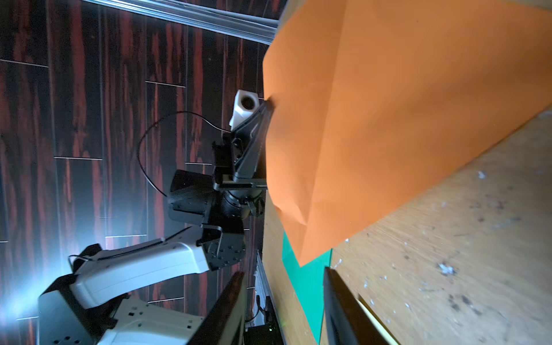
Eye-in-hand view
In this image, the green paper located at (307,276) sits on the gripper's right.
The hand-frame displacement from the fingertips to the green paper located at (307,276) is 0.043 m to the right, 0.187 m down and 0.142 m forward.
